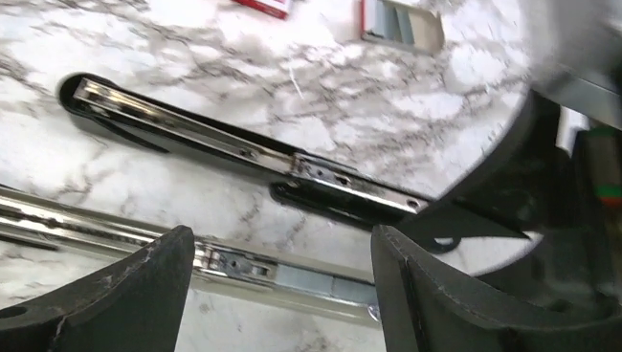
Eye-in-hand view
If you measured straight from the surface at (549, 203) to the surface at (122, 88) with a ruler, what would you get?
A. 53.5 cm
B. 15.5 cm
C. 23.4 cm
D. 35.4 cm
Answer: C. 23.4 cm
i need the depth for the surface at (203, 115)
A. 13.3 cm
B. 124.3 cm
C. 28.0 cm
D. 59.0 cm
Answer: C. 28.0 cm
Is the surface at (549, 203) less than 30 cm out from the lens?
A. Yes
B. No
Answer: A. Yes
